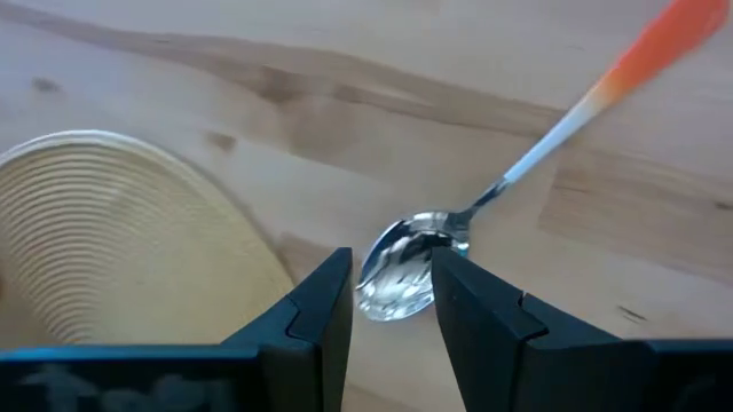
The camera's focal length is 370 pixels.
Within 0.7 in, is the end effector aimed at the spoon at (403, 275)? Yes or no?
Answer: no
how much left or right till im lined up with the orange-tipped handle at (670, 41)
Answer: right 4.7 in
